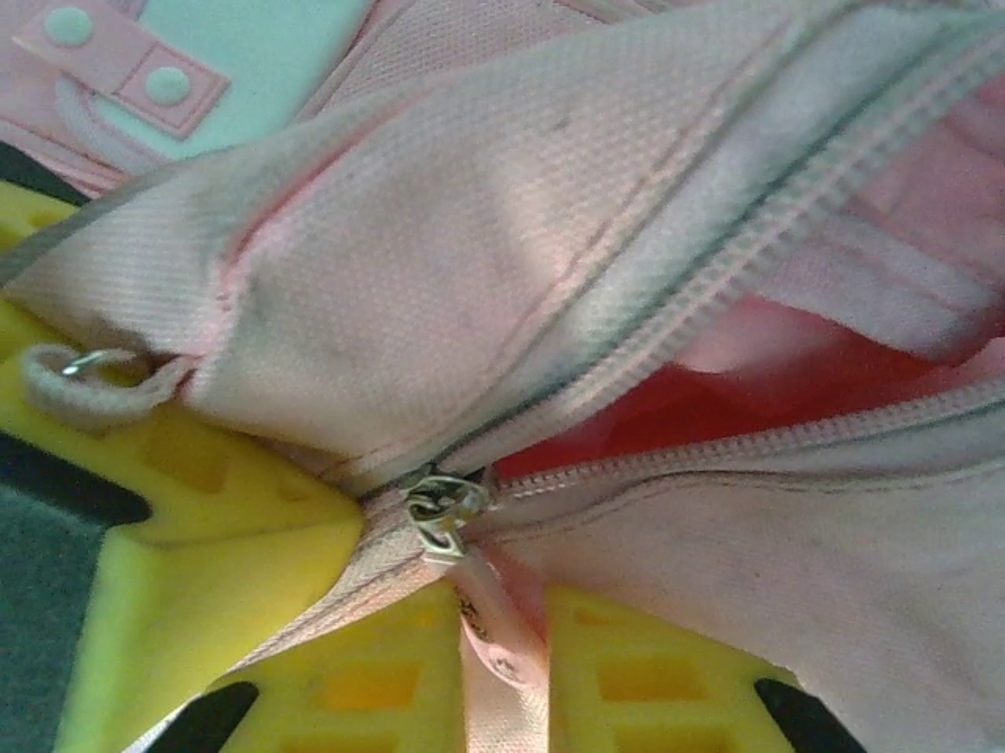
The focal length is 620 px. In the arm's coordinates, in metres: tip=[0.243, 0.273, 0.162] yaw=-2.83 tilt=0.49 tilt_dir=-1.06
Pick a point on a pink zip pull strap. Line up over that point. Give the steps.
Pink zip pull strap: at (495, 636)
Going straight down, the gripper lands at: (507, 616)
Error right in the image ≈ -0.002 m
Error up in the image ≈ -0.002 m
Image right, in the arm's axes = (cos(yaw), sin(yaw)) = (cos(-2.83), sin(-2.83)) = (-0.952, -0.307)
Image up, in the arm's axes = (-sin(yaw), cos(yaw)) = (0.307, -0.952)
Move = error right × image right + error up × image up = -0.002 × (-0.952, -0.307) + (-0.002) × (0.307, -0.952) = (0.001, 0.003) m
Target = tip + move = (0.243, 0.273) + (0.001, 0.003) = (0.244, 0.276) m
Length of the move = √(0.001² + 0.003²) = 0.003 m
Lined up before moving (within 0.02 m)? 0.003 < 0.02, so yes
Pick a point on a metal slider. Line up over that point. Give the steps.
Metal slider: at (443, 512)
Going straight down, the gripper lands at: (507, 616)
Error right in the image ≈ -0.007 m
Error up in the image ≈ 0.018 m
Image right, in the arm's axes = (cos(yaw), sin(yaw)) = (cos(-2.83), sin(-2.83)) = (-0.952, -0.307)
Image up, in the arm's axes = (-sin(yaw), cos(yaw)) = (0.307, -0.952)
Move = error right × image right + error up × image up = -0.007 × (-0.952, -0.307) + 0.018 × (0.307, -0.952) = (0.012, -0.015) m
Target = tip + move = (0.243, 0.273) + (0.012, -0.015) = (0.255, 0.258) m
Length of the move = √(0.012² + (-0.015)²) = 0.019 m
Lined up before moving (within 0.02 m)? 0.019 < 0.02, so yes
